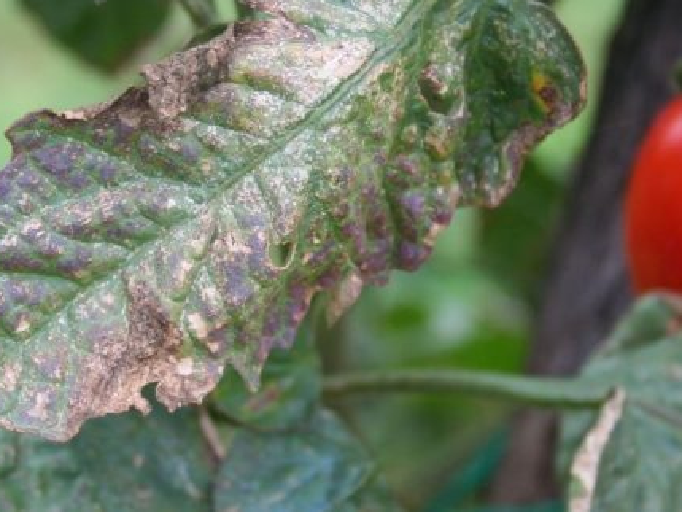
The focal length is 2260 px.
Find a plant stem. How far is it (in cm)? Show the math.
Position in the image: (472, 387)
Opposite edges: (323, 380), (609, 393)
Size in the image = √((609 - 323)² + (393 - 380)²) = 286 px
True size ≈ 6.2 cm
Depth = focal length × true size / size in the image = 2260 × 6.2 / 286 = 49.0 cm
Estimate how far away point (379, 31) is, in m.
0.409
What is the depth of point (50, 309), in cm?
39.3
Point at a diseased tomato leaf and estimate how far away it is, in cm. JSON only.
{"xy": [99, 466], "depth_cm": 45.3}
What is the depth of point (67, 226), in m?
0.396
